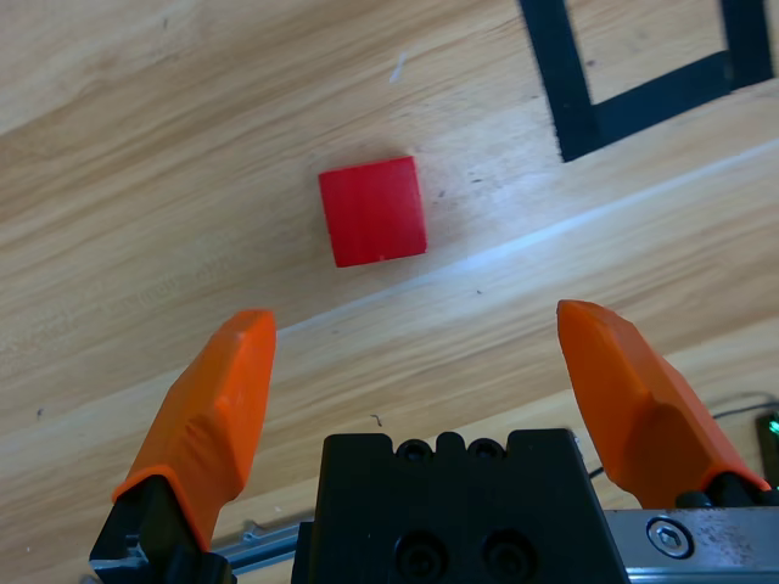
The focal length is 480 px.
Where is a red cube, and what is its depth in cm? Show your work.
Position in the image: (371, 201)
Opposite edges: (365, 164), (383, 260)
Size in the image = √((383 - 365)² + (260 - 164)²) = 98 px
Physical size ≈ 3.9 cm
Distance from the camera = focal length · physical size / size in the image = 480 · 3.9 / 98 = 19.1 cm
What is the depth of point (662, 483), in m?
0.097
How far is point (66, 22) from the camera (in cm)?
21.1
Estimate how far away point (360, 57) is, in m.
0.215
